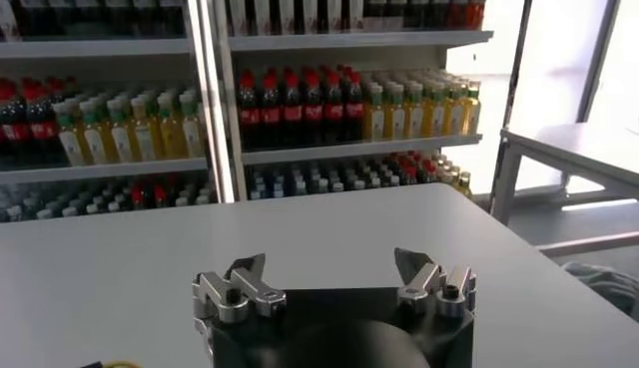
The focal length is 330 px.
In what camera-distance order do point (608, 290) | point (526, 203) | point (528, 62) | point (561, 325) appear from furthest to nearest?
point (526, 203), point (528, 62), point (608, 290), point (561, 325)

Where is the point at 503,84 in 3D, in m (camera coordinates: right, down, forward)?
(0.963, -0.552, 1.755)

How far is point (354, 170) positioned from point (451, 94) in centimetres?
46.1

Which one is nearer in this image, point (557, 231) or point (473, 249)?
point (473, 249)

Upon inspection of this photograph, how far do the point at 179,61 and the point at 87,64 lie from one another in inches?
13.00

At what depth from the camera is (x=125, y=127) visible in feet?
3.373

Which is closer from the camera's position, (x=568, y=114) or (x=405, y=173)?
(x=405, y=173)

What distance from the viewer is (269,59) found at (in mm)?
1331

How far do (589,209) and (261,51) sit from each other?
229.6 centimetres

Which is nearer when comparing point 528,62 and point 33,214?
point 33,214

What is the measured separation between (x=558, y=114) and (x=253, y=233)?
85.24 inches

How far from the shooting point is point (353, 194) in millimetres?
623

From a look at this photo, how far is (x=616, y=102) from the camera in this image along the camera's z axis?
1.984 meters

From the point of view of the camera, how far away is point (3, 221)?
1.060m

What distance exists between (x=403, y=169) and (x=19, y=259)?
1.102m

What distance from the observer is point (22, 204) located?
3.672 feet

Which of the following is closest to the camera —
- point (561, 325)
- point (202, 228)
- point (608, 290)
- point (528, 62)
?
point (561, 325)

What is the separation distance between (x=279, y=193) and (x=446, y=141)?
633 millimetres

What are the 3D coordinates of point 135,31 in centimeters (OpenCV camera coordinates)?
(-56.0, -46.5, 97.6)

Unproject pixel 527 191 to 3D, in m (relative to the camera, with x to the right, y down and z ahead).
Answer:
(1.379, 0.023, 2.220)

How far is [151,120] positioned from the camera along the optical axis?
1046 mm

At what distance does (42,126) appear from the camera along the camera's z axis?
38.86 inches

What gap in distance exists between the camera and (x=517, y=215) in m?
2.133
